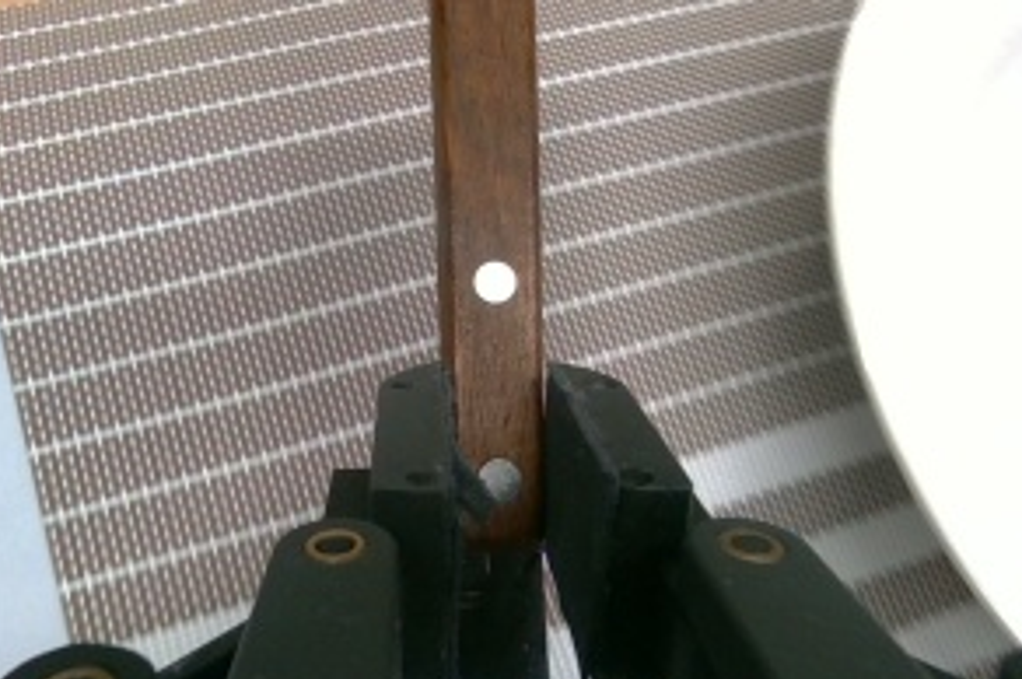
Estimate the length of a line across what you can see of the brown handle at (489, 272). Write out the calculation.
True size: about 1.3 cm
Opposite edges: (439, 273), (541, 271)
Apparent size = sqrt((541 - 439)^2 + (273 - 271)^2) = 102 px
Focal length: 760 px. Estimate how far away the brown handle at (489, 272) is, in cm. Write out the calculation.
Depth = focal length * true size / apparent size = 760 * 1.3 / 102 = 9.7 cm
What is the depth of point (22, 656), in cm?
13.2
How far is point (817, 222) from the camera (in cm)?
17.0
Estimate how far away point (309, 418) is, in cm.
14.8
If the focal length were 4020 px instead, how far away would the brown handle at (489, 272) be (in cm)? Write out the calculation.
Depth = focal length * true size / apparent size = 4020 * 1.3 / 102 = 51.2 cm
